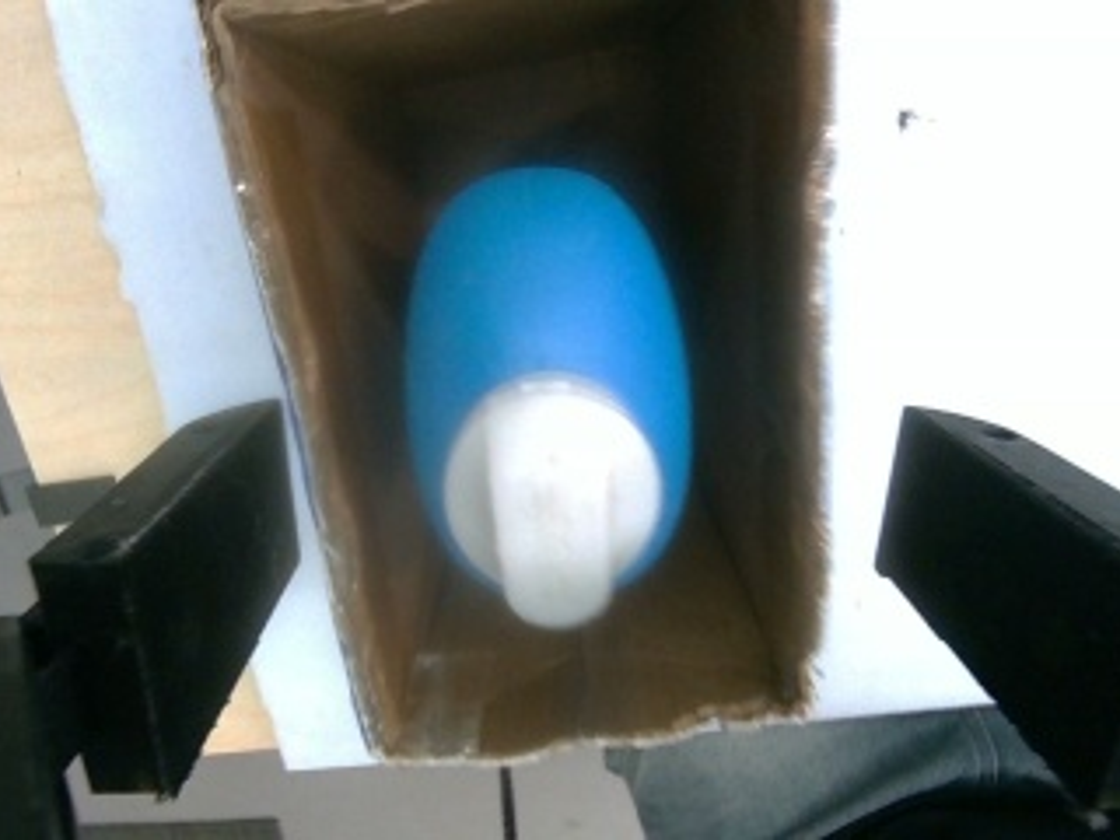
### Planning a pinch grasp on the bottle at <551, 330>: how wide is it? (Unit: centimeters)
5.1

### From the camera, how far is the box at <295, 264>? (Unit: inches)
5.4

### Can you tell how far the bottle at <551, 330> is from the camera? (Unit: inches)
4.9

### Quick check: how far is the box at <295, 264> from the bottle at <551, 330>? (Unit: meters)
0.049

